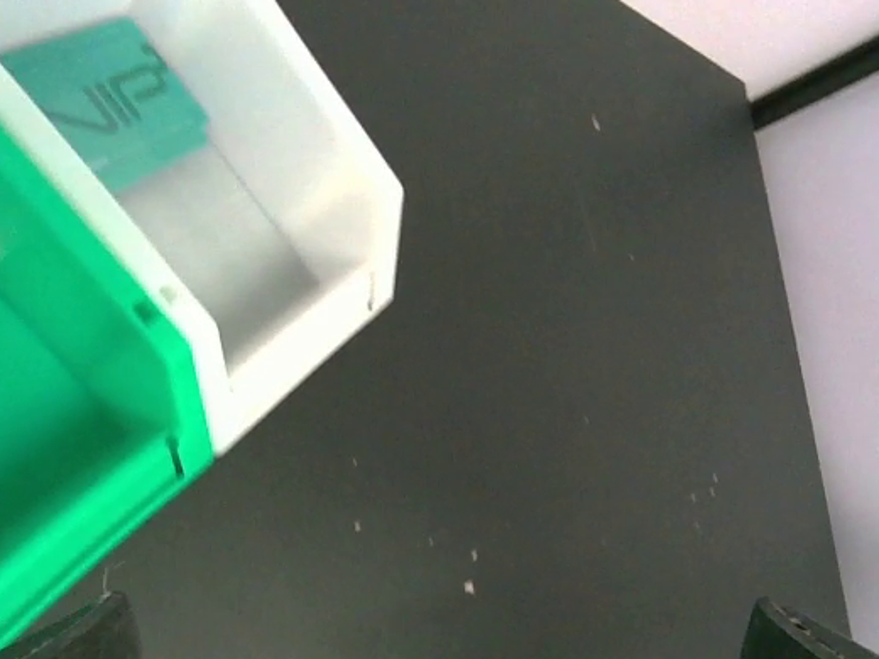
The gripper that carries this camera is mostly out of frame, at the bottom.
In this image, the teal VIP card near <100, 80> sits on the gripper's left.
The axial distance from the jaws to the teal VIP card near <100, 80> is 9.1 in.
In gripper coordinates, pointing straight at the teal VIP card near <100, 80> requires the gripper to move up.
